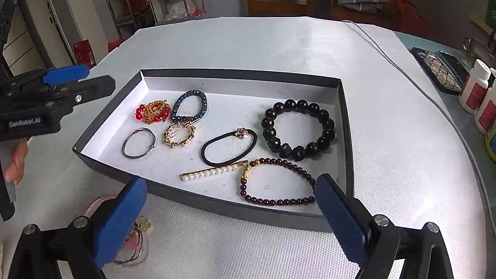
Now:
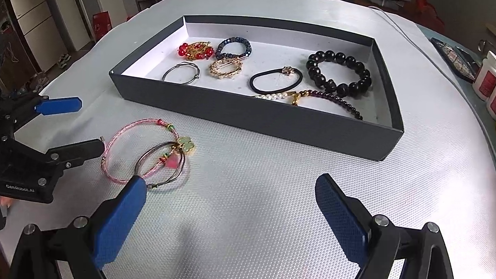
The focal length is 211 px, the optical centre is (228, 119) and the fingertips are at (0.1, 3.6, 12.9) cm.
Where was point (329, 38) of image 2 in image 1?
[290, 84]
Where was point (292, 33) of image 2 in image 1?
[251, 83]
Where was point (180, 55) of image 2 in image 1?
[137, 119]
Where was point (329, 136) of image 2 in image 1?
[275, 217]
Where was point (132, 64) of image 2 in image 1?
[92, 136]
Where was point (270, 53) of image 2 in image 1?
[228, 107]
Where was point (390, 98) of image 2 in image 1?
[348, 161]
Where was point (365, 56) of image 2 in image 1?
[331, 98]
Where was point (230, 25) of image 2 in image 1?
[187, 78]
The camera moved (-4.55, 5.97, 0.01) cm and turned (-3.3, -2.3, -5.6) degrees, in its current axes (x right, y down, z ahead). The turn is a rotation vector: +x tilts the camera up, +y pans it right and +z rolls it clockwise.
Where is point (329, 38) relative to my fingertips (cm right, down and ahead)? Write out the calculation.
Match in image 1: (290, 84)
Lens distortion: too large to triangulate
Depth: about 24.6 cm
Right of the camera: about 13.6 cm
Down from the camera: about -10.9 cm
From the fingertips = (right, down, depth) - fingertips = (13.6, -10.9, 24.6) - (0.1, 3.6, 12.9) = (13.5, -14.5, 11.7) cm
If I closed now, would that point be between the fingertips? no
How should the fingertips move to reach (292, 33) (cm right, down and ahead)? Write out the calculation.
Match in image 1: (251, 83)
Lens distortion: too large to triangulate
Depth: about 26.5 cm
Right of the camera: about 8.9 cm
Down from the camera: about -11.9 cm
From the fingertips = (right, down, depth) - fingertips = (8.9, -11.9, 26.5) - (0.1, 3.6, 12.9) = (8.8, -15.5, 13.6) cm
If I closed now, would that point be between the fingertips? no
